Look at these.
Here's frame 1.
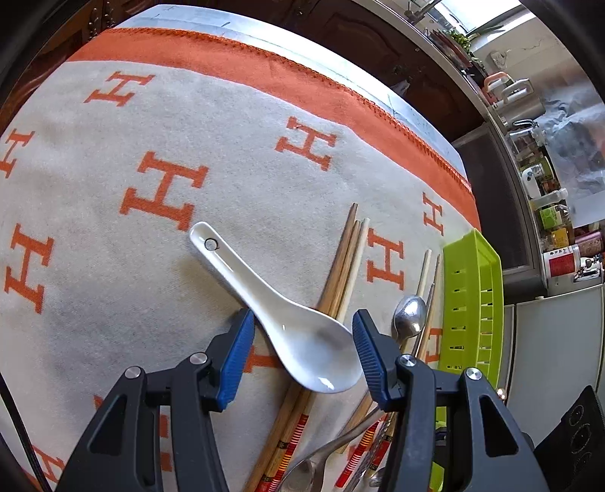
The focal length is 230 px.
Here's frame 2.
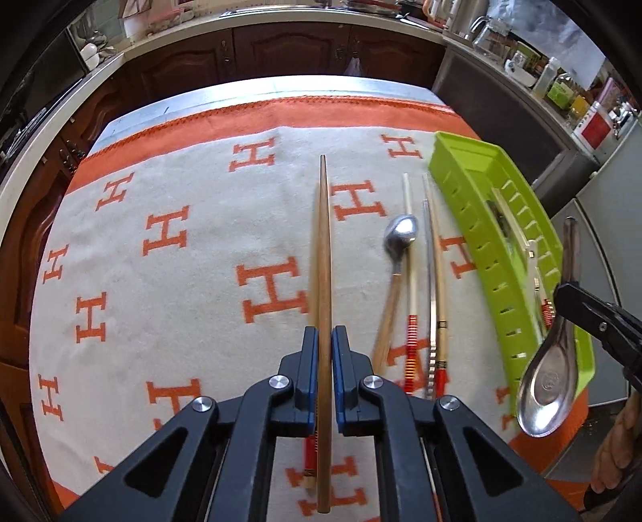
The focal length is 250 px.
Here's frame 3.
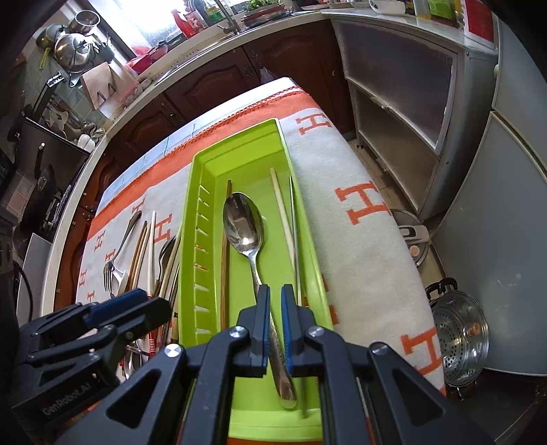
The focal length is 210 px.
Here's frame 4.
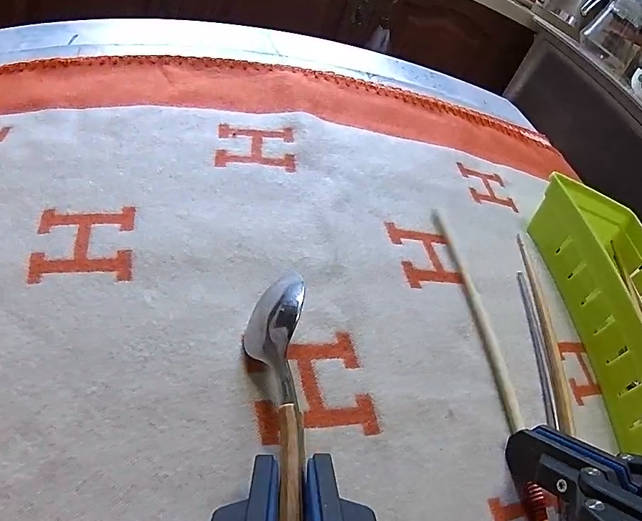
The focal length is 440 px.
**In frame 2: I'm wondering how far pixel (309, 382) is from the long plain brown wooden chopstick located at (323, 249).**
12 cm

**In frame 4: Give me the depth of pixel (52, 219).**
18 cm

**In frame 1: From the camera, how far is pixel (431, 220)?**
24 cm

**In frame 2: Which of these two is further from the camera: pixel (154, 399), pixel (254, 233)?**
pixel (254, 233)

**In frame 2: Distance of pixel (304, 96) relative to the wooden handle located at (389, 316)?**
32 cm

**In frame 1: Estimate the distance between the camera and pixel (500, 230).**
53 cm

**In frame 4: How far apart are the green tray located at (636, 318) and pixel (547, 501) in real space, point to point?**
11 cm

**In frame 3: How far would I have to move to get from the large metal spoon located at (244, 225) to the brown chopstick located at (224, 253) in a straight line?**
4 cm

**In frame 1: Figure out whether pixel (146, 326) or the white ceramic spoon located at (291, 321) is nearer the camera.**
pixel (146, 326)

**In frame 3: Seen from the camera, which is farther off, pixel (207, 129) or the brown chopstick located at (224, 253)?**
pixel (207, 129)

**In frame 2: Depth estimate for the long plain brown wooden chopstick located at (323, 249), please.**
18 cm

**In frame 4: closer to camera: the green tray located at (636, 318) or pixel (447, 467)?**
pixel (447, 467)

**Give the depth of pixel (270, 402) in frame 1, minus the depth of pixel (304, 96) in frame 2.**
-18 cm

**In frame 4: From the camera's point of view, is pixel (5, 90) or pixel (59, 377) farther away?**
pixel (5, 90)

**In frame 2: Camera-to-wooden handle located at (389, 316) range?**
17 cm

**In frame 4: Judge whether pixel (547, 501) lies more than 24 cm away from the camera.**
nope

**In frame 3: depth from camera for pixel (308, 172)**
22 cm

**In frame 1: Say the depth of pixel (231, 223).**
13 cm

